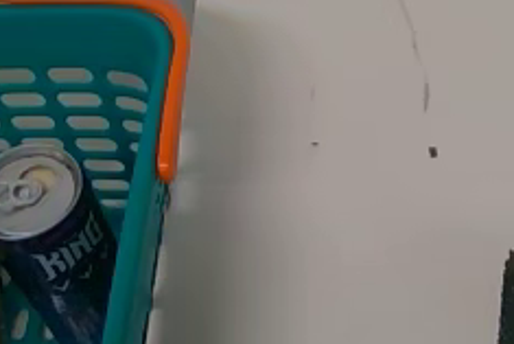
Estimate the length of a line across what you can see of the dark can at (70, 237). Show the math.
Physical size ≈ 5.4 cm
Edge pixels: (13, 280), (101, 215)
Size in pixels = √((101 − 13)² + (280 − 215)²) = 109 px
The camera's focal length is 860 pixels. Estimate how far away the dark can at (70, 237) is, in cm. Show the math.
Depth = focal length × physical size / size in pixels = 860 × 5.4 / 109 = 42.6 cm
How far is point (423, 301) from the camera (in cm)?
37.5
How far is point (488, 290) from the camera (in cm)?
37.6
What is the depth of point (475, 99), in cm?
43.3
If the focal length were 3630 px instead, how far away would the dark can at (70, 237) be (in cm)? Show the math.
Depth = focal length × physical size / size in pixels = 3630 × 5.4 / 109 = 179.8 cm
